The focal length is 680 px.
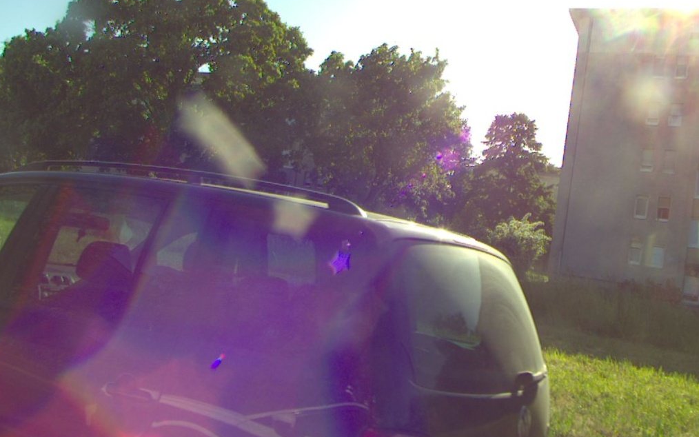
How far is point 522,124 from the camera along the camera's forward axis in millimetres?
51982

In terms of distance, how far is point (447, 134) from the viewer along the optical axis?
143 feet

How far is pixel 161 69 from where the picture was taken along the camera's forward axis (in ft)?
124

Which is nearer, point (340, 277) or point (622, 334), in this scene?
point (340, 277)

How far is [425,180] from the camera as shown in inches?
1691

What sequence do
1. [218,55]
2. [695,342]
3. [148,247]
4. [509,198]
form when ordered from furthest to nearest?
[509,198] → [218,55] → [695,342] → [148,247]

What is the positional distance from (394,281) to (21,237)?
1637 mm

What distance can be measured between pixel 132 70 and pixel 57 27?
6.72 meters

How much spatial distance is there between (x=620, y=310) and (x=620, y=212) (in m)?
27.2

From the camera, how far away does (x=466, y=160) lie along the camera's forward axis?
5890 centimetres

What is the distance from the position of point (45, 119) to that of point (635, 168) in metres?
32.7

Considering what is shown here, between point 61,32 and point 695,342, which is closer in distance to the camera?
point 695,342

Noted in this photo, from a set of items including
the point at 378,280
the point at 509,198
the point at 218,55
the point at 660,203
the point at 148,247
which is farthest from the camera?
the point at 509,198

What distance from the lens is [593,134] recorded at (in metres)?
40.6

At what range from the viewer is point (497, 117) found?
52579 mm

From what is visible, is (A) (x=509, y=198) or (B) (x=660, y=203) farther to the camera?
(A) (x=509, y=198)

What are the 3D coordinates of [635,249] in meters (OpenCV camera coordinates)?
(16.75, 1.76, 39.32)

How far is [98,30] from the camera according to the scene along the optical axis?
3684 centimetres

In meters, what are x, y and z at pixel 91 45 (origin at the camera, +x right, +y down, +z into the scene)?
(-12.73, -8.21, 34.09)

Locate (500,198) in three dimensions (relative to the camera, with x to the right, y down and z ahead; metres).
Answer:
(11.47, -1.42, 51.37)

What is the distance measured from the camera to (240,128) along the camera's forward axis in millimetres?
36831

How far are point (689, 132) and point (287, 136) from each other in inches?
907

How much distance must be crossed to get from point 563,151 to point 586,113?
2.60 m
